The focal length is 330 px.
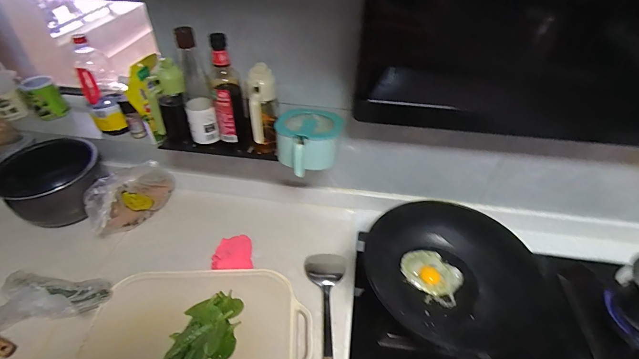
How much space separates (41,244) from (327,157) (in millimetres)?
752

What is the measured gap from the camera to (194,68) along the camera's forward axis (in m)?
0.689

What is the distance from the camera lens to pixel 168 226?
0.890m

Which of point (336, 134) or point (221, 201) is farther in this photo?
point (221, 201)

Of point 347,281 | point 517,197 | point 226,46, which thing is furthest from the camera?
point 517,197

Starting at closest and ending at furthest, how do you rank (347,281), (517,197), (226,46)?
(226,46) < (347,281) < (517,197)

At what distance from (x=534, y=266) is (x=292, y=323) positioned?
1.611 feet

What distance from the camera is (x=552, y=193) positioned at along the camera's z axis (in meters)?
0.814

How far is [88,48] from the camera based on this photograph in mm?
780

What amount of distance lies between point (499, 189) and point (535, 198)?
3.55 inches

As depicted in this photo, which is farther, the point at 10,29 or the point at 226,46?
the point at 10,29

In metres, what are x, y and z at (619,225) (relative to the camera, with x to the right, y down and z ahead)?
(0.746, 0.115, 0.823)

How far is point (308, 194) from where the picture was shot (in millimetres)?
919

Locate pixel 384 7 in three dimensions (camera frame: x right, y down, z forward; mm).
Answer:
(167, -446, 855)

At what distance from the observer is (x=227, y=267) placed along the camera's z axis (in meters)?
0.759

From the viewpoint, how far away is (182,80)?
70.1 cm

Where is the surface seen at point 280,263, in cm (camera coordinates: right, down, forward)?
(-9.5, 20.2, 79.8)

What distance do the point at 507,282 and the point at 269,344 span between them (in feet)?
1.609

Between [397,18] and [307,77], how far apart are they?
0.375 metres

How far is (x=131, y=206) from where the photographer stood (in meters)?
0.831

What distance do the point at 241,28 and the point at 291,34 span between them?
0.317 feet

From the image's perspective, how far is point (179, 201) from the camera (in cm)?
92.4

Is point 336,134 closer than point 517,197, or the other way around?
point 336,134
